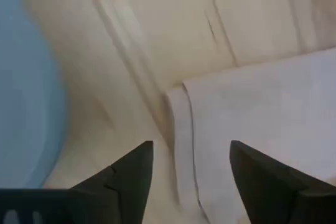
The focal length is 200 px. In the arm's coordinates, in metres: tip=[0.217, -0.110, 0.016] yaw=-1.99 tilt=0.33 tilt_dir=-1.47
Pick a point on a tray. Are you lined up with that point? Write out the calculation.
Tray: pixel (10, 93)
Spot straight below the gripper: (175, 132)
Offset right in the picture ≈ -0.092 m
Offset up in the picture ≈ 0.029 m
Picture right, in the arm's axes = (cos(yaw), sin(yaw)) = (cos(-1.99), sin(-1.99)) = (-0.407, -0.913)
Picture up, in the arm's axes = (-sin(yaw), cos(yaw)) = (0.913, -0.407)
Move = offset right × picture right + offset up × picture up = -0.092 × (-0.407, -0.913) + 0.029 × (0.913, -0.407) = (0.064, 0.072) m
New position = tip + move = (0.217, -0.110) + (0.064, 0.072) = (0.281, -0.038) m
Length of the move = √(0.064² + 0.072²) = 0.096 m
Lined up (within 0.02 m)? 0.096 ≥ 0.02, so no
